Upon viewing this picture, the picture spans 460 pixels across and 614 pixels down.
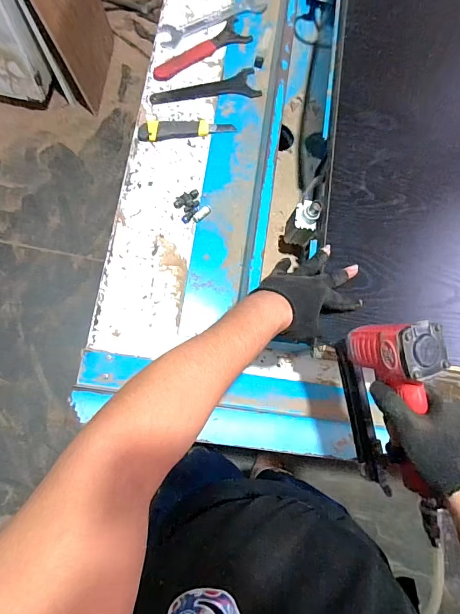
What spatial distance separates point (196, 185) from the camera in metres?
0.773

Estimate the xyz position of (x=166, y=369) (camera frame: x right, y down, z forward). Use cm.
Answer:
(-5.8, 5.7, 34.1)

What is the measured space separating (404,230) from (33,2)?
1.249 meters

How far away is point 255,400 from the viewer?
27.66 inches

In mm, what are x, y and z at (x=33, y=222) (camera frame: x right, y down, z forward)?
(-767, -327, 1462)

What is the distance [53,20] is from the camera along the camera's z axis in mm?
1188

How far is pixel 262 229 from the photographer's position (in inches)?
25.35

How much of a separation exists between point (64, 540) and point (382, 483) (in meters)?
0.440

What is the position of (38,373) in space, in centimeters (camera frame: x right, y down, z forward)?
(-68.9, 23.8, 134.7)

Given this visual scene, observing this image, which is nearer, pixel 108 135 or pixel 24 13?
pixel 24 13

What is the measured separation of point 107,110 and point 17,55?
35.3 centimetres

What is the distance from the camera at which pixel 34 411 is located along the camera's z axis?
1.330 meters

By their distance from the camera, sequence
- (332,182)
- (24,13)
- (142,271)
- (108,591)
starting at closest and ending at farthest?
(108,591)
(332,182)
(142,271)
(24,13)

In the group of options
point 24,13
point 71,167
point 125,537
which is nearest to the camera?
point 125,537

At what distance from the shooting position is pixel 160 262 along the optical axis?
74.0 cm

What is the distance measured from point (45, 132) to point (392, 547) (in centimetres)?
203.4

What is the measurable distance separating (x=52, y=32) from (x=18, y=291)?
2.871 ft

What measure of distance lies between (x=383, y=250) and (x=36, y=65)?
55.58 inches

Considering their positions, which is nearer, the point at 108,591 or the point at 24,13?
the point at 108,591

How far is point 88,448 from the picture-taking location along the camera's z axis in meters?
0.272

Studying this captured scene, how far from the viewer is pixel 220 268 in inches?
29.54

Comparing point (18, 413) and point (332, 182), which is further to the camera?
point (18, 413)

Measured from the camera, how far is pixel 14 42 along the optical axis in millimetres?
1206
